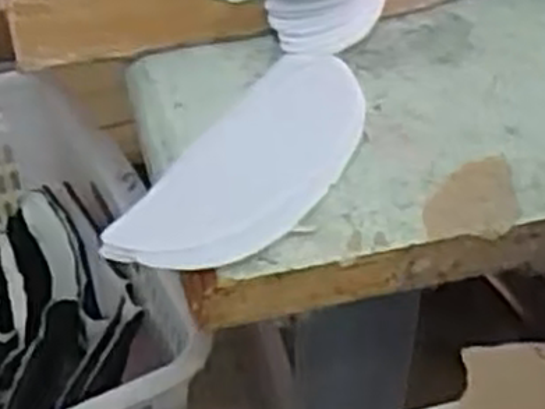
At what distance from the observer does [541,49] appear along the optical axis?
76.0 centimetres

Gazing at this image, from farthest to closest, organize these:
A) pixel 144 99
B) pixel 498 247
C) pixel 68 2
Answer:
pixel 68 2 → pixel 144 99 → pixel 498 247

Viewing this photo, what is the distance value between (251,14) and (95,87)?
1.674ft

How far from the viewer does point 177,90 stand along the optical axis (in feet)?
2.347

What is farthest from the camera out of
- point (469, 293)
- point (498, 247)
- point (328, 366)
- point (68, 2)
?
point (469, 293)

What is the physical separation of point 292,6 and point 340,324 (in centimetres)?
36.4

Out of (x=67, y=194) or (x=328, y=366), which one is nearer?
(x=67, y=194)

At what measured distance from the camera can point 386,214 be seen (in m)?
0.631

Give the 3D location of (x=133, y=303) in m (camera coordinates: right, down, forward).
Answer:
(-0.117, 0.083, 0.869)

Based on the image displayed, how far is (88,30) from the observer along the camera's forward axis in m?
0.763

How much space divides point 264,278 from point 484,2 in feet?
1.126

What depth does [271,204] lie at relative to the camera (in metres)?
0.621

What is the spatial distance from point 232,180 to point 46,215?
0.302 m

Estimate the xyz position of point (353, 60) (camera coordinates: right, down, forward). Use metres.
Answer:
(0.059, -0.104, 0.745)

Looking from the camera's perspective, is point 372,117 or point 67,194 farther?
point 67,194

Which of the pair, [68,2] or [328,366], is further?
[328,366]

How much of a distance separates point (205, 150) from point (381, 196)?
0.117m

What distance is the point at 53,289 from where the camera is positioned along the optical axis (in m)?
0.882

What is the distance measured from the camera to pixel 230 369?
1.481 m

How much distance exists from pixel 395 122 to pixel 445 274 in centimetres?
12.2

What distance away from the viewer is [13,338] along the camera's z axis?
828 mm

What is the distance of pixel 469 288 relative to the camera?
1234 millimetres

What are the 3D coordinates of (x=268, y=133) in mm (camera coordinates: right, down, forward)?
(-3, -46, 673)
